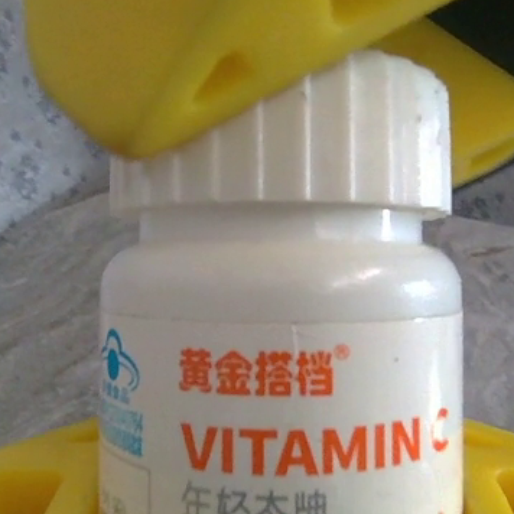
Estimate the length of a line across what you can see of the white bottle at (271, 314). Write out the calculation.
Actual size ≈ 3.7 cm
Endpoints: (101, 314), (461, 314)
Size in pixels = 461 − 101 = 360 px
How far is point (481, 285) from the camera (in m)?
0.476
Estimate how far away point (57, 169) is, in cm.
63.2
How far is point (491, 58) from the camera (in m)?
0.100
